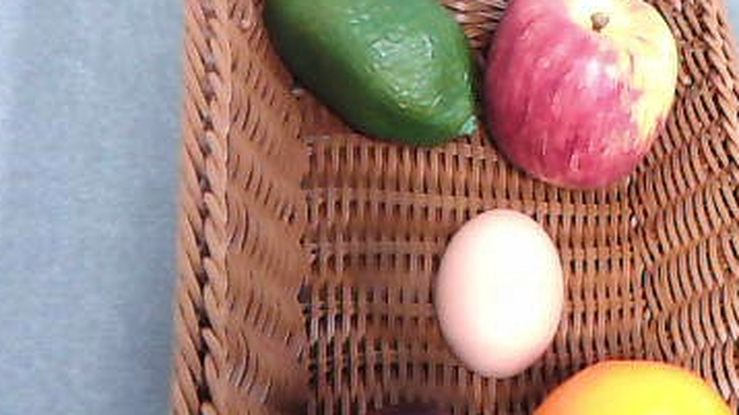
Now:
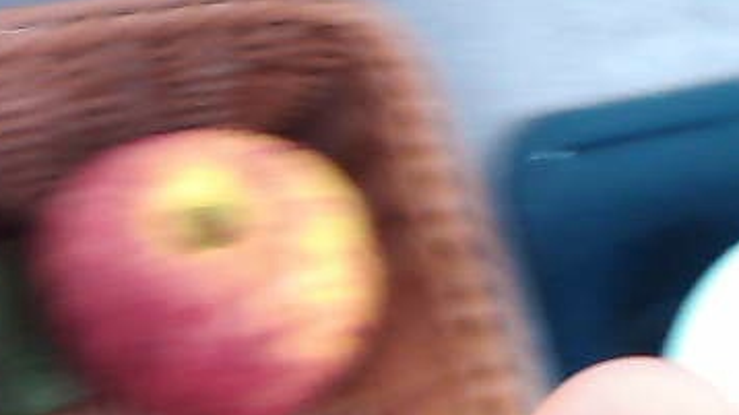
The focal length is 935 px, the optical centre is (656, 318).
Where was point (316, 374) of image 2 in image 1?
[629, 145]
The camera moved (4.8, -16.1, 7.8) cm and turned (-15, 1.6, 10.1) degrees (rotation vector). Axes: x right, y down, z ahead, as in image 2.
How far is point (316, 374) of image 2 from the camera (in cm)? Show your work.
Same point in image 1: (629, 145)
Lens distortion: small
Without the rotation = (629, 145) rotated by (15, -1.6, -10.1) degrees = (544, -116)
Shift in y = -116 - 374 = -490 px
Pixels from centre = -116 - 318 = -434 px
Depth = (focal length * move down - pixels from centre * move ahead) / shift = (935 * (-16.1) - (-434) * 7.8) / (-490) = (-15053.5 - (-3385.2)) / (-490) = -11668.3 / (-490) = 23.8 cm
